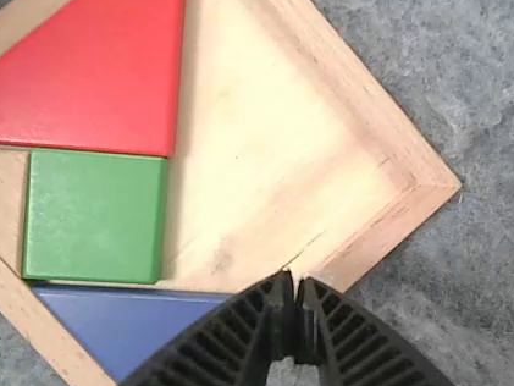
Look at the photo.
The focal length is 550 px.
[request] Wider than 7.4 cm? I mean the green square. (yes/no)
[reply] no
[request] Range to the tray?
[reply] 16.9 cm
